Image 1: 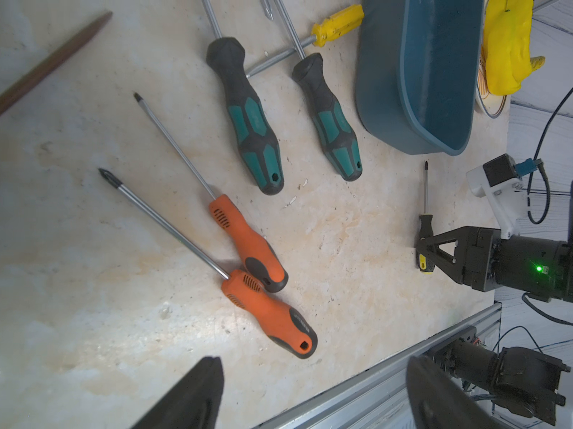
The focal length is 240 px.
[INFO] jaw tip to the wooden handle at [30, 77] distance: 183 millimeters
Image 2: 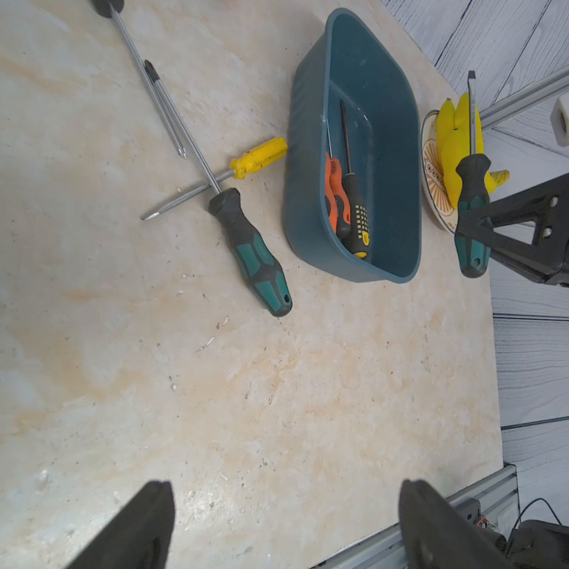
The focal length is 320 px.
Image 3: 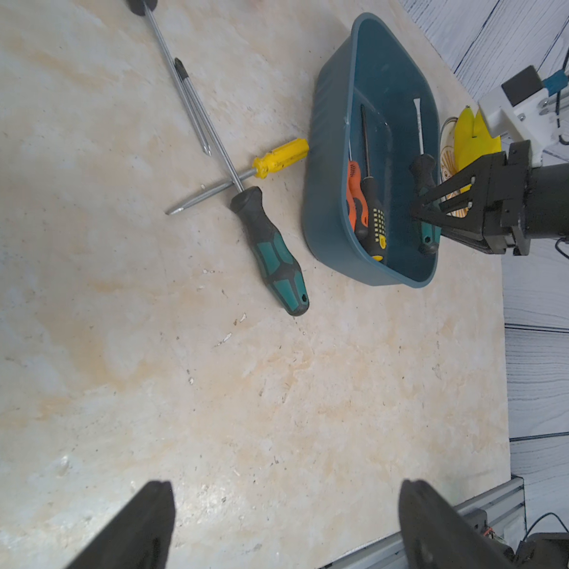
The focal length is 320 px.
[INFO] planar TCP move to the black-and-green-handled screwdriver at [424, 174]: 151 millimeters right, 50 millimeters up
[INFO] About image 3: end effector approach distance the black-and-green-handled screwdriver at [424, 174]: 287 millimeters
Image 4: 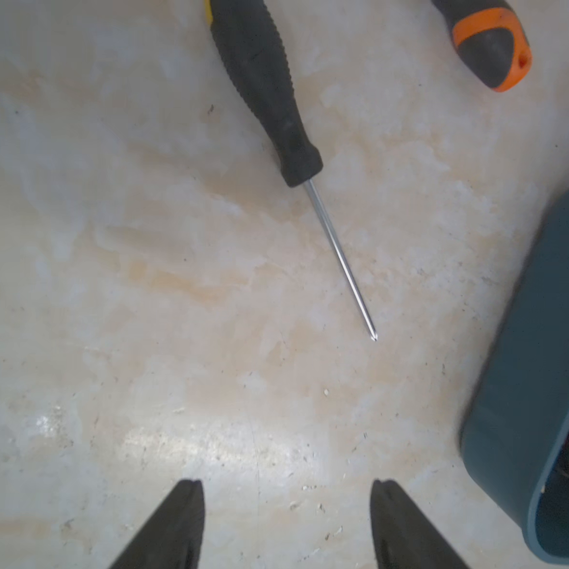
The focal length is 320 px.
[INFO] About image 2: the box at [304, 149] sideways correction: 27 millimeters right
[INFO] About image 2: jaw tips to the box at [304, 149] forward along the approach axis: 262 millimeters
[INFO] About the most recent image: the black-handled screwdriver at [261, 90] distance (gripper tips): 147 millimeters
